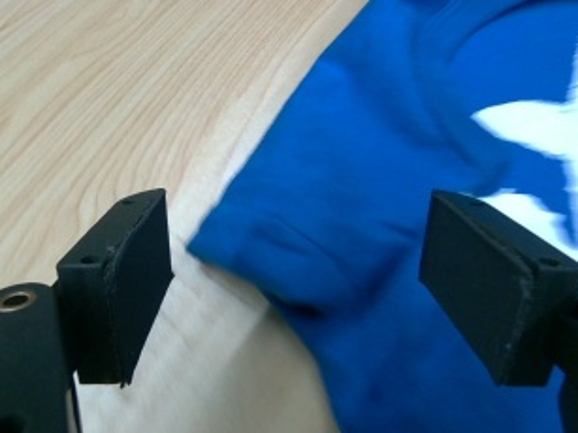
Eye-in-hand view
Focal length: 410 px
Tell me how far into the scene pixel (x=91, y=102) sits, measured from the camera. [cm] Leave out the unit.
18.5

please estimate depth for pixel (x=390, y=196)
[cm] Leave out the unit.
13.4

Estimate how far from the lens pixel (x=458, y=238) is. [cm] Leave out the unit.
9.0

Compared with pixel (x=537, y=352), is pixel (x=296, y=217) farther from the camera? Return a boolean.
True

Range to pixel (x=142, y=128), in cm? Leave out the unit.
17.3

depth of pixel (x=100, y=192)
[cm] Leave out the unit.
16.1

